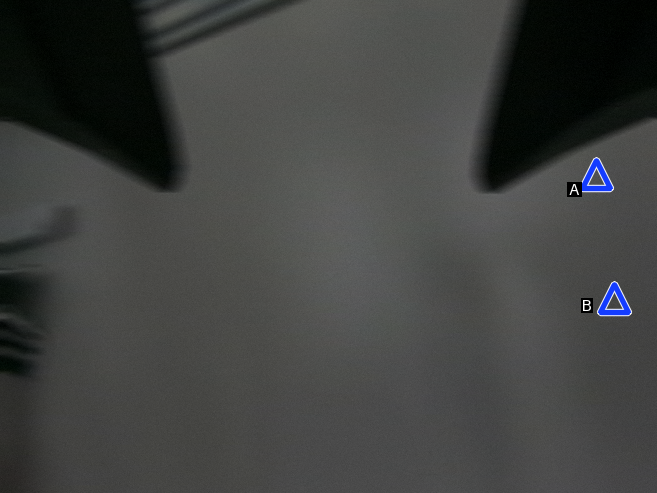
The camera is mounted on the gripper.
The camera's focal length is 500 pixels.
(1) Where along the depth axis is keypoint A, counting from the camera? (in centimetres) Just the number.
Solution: 29.0
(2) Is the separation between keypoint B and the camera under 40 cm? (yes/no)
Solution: yes
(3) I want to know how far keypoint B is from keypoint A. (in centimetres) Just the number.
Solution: 7.2
